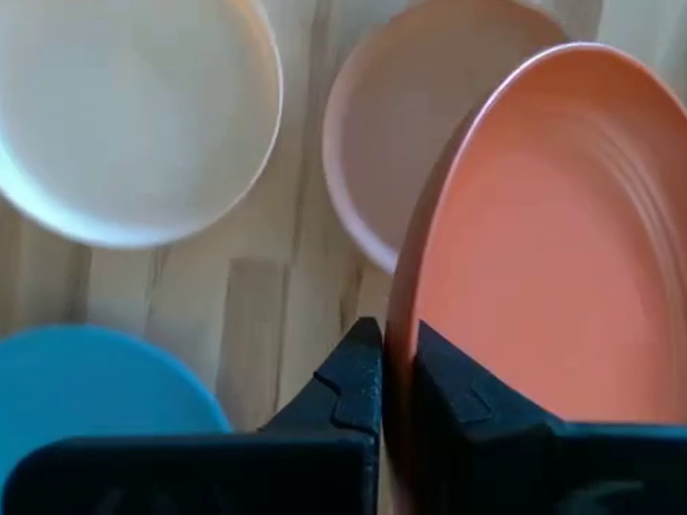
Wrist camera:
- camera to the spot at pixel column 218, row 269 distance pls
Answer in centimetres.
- 30.7 centimetres.
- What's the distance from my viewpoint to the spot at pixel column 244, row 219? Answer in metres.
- 0.304 metres.
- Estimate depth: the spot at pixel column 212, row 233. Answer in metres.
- 0.304 metres.
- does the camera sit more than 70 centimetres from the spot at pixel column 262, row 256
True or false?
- False.
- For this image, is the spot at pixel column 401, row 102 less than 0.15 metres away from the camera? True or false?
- False.
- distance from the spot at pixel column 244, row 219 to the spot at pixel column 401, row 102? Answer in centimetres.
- 12.8 centimetres.
